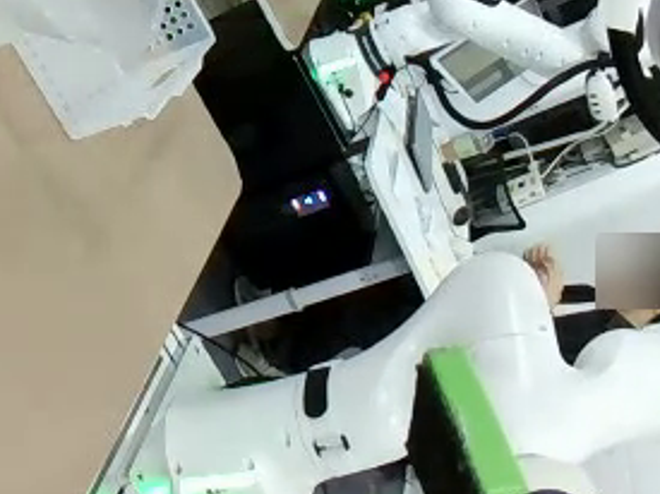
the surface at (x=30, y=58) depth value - 0.6 m
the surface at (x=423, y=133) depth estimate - 2.5 m
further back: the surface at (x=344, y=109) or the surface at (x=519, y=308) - the surface at (x=344, y=109)
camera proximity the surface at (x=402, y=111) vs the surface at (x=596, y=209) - the surface at (x=402, y=111)
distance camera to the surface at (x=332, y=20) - 2.1 m
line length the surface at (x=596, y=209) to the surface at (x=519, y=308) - 4.0 m
